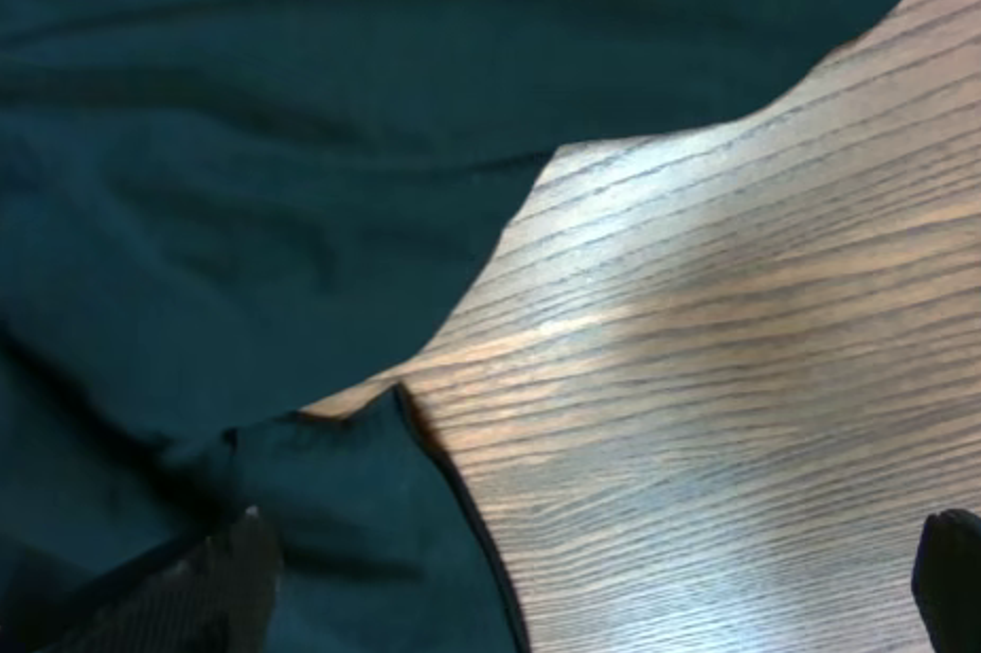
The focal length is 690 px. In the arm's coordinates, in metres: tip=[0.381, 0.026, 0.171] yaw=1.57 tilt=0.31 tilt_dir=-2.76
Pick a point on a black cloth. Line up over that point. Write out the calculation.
Black cloth: at (255, 102)
Spot straight below the gripper: (653, 318)
Gap right in the picture ~ -0.166 m
Gap up in the picture ~ 0.086 m
Picture right, in the arm's axes = (cos(yaw), sin(yaw)) = (cos(1.57), sin(1.57)) = (0.001, 1.000)
Picture up, in the arm's axes = (-sin(yaw), cos(yaw)) = (-1.000, 0.001)
Move = gap right * picture right + gap up * picture up = -0.166 * (0.001, 1.000) + 0.086 * (-1.000, 0.001) = (-0.086, -0.166) m
Goal = tip + move = (0.381, 0.026) + (-0.086, -0.166) = (0.295, -0.140) m
Distance to move = sqrt((-0.086)**2 + (-0.166)**2) = 0.187 m
Lined up to begin with (within 0.02 m)? 0.187 >= 0.02, so no
